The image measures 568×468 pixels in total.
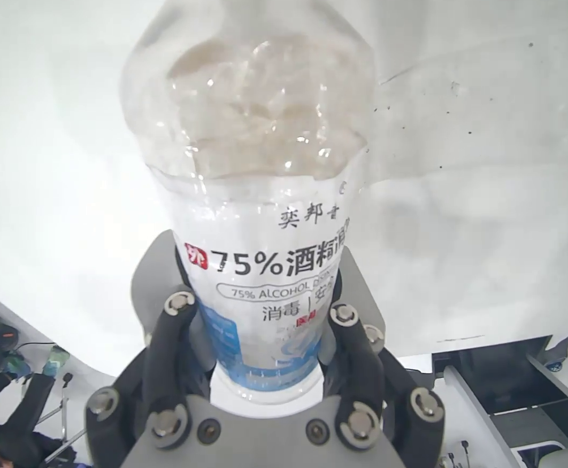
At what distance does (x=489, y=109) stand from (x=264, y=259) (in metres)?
0.11

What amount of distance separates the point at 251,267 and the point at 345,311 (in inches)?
1.64

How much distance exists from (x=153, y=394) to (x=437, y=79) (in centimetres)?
14.2

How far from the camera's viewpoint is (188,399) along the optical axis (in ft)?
0.20

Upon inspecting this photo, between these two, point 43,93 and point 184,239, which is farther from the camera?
point 43,93

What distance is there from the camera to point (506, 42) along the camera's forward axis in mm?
92

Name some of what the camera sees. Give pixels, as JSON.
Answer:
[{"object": "clear alcohol bottle", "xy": [259, 190]}]

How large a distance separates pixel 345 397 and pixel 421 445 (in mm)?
22

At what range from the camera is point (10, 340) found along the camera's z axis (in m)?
1.23

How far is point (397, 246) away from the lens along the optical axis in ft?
0.48

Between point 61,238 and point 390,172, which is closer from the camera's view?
point 390,172

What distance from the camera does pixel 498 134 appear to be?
0.11m

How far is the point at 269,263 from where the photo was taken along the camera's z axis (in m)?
0.07

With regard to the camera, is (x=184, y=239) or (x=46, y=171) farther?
(x=46, y=171)

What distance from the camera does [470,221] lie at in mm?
137

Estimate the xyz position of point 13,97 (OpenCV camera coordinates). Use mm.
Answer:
(-118, -61, 98)

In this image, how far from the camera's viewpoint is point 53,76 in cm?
9.5

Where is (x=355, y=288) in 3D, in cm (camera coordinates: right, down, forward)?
(2.9, 2.2, 10.6)
